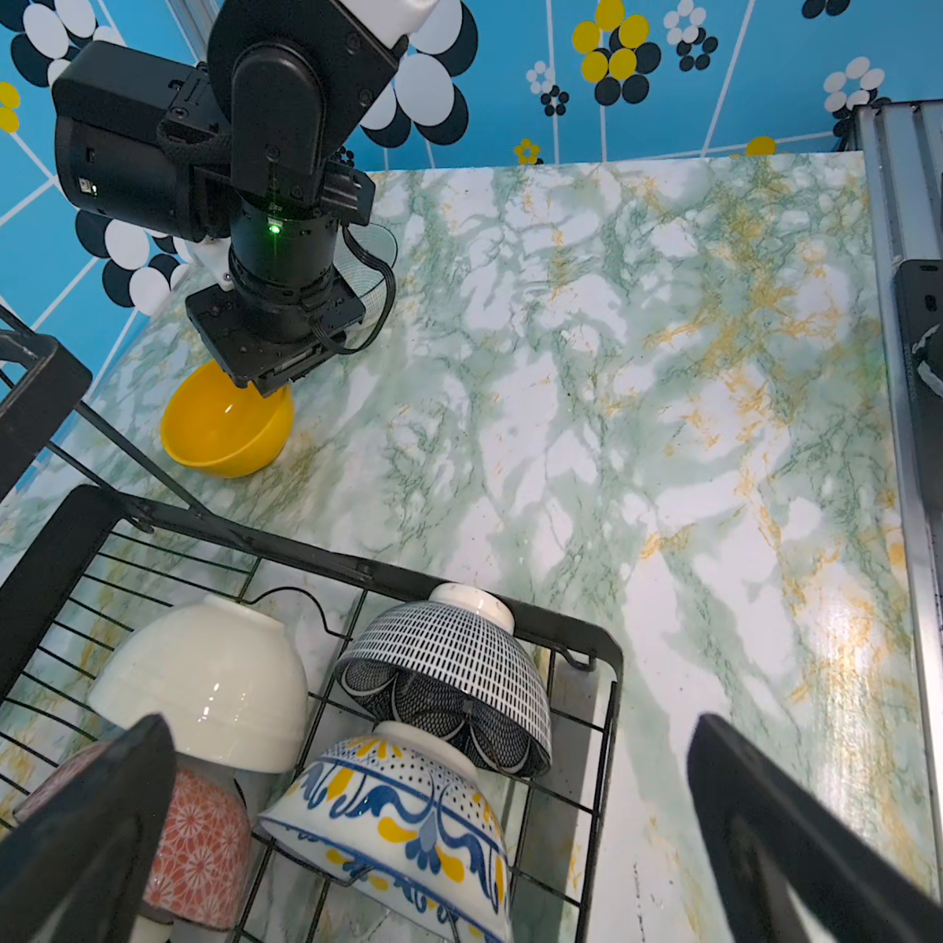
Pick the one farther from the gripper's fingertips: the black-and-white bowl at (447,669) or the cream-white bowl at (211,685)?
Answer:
The cream-white bowl.
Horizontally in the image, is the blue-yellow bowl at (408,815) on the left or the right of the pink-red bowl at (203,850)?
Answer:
Right.
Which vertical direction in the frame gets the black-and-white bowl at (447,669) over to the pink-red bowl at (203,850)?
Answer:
Down.
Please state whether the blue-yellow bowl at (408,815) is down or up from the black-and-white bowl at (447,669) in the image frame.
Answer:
Down.
